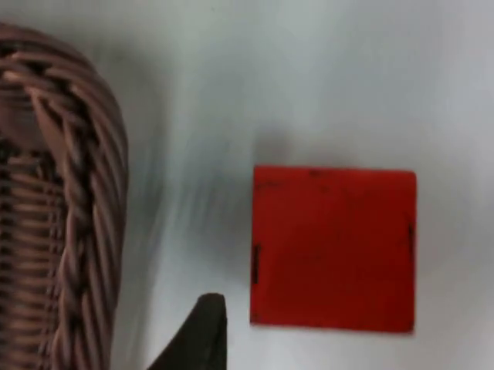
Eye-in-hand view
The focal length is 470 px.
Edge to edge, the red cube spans 0.048 meters.
